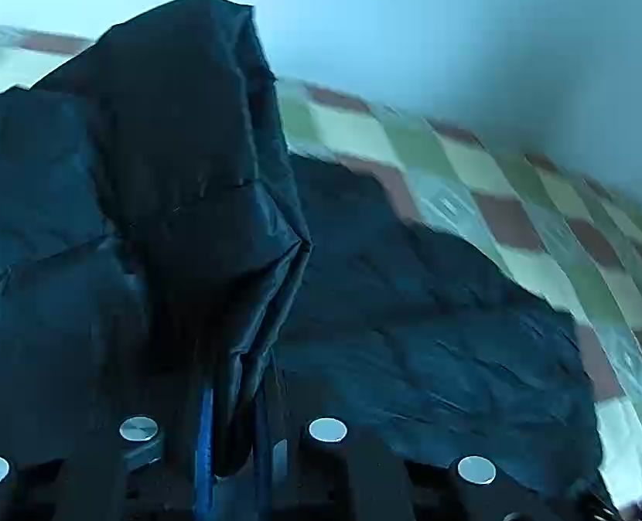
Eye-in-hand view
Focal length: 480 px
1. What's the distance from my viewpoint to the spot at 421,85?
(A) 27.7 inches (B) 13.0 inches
A
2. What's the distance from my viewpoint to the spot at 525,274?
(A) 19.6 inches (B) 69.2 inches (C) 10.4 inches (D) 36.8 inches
A
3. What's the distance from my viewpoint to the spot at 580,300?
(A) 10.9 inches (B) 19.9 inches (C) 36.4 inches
B
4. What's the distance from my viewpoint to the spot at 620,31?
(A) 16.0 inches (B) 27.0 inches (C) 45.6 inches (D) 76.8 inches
B
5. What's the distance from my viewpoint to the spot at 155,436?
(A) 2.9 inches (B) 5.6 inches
A
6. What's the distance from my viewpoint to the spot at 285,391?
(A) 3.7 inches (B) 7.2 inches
A
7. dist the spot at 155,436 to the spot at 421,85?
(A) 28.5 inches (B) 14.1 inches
A
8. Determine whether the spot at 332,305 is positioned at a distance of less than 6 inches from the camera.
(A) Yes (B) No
B
